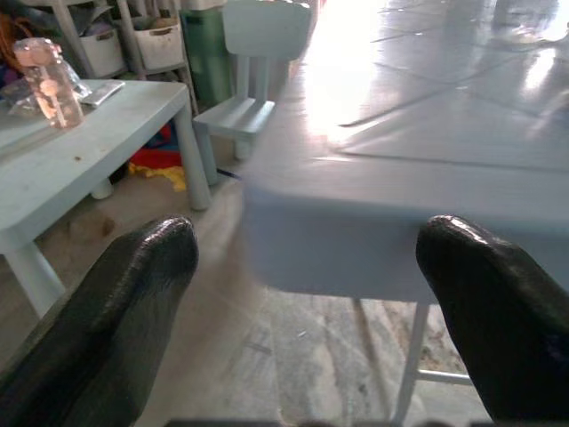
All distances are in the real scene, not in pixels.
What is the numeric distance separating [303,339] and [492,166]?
869mm

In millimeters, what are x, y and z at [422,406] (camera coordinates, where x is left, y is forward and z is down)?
(-307, 809, 432)

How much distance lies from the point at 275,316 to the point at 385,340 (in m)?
0.294

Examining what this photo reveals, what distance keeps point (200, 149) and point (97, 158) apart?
2.035 feet

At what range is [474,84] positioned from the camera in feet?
0.726

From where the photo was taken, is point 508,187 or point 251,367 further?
point 251,367

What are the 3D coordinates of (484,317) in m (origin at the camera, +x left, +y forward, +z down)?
(-0.041, 0.074, 0.021)

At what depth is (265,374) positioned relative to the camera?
0.863m

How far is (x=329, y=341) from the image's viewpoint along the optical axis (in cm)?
93.1

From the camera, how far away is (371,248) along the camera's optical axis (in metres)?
0.117

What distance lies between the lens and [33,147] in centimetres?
78.6

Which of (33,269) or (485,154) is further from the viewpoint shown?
(33,269)

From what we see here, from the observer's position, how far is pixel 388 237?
111mm

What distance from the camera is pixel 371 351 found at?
0.907 m

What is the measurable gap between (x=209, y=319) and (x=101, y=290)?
95.8 centimetres

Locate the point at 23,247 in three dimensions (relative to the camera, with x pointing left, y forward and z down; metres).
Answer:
(0.441, 0.606, 0.056)

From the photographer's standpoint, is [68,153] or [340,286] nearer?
[340,286]

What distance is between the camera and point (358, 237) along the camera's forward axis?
0.385 feet

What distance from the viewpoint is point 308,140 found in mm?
149

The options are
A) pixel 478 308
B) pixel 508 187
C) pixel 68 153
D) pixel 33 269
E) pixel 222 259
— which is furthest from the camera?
pixel 222 259

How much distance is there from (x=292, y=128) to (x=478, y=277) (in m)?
0.106

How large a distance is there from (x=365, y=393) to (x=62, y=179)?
792 millimetres

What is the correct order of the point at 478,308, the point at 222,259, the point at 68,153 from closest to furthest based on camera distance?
the point at 478,308
the point at 68,153
the point at 222,259
